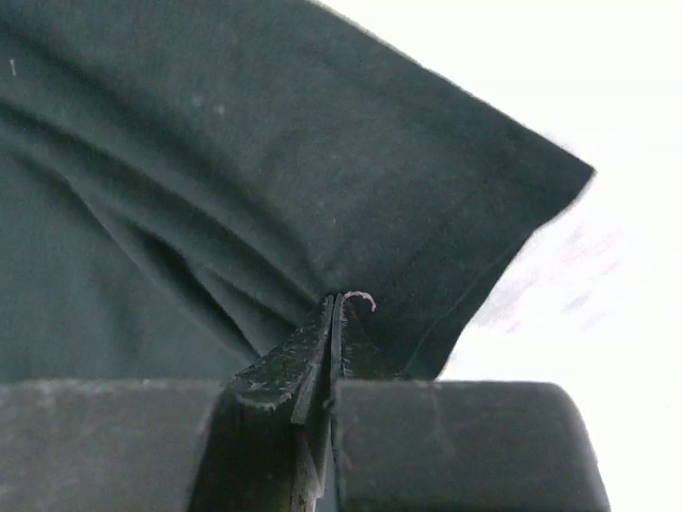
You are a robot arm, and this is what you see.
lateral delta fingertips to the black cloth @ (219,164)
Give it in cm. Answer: From here, 3.8 centimeters to the left.
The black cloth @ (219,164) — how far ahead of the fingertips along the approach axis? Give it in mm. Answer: 29 millimeters along the approach axis.
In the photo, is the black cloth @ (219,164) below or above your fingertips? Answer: The black cloth @ (219,164) appears above the fingertips in the photo.
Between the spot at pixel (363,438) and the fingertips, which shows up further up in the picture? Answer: The fingertips are further up in the picture.
